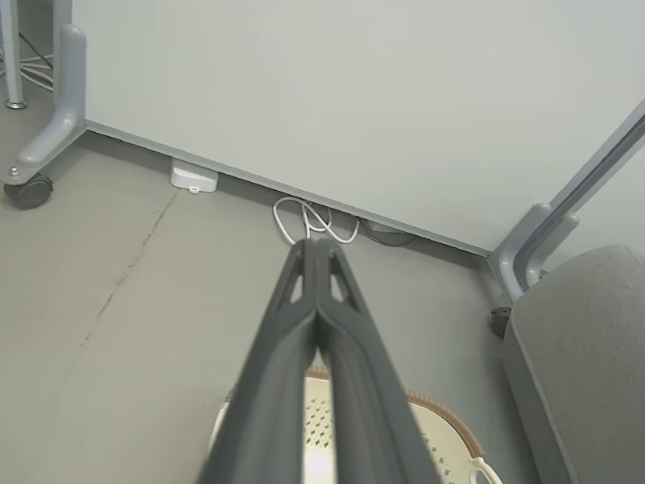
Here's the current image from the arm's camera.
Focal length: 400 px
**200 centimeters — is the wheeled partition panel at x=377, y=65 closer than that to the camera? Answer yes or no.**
Yes

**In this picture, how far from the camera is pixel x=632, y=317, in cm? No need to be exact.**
Roughly 50 centimeters from the viewpoint.

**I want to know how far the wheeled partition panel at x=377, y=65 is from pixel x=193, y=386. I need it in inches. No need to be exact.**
Somewhere around 22 inches.

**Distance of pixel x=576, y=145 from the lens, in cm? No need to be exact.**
Roughly 73 centimeters from the viewpoint.

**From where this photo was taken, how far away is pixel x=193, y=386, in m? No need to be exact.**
It's 0.53 meters away.

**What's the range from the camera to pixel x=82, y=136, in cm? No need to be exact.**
Pixel x=82, y=136 sits about 79 centimeters away.

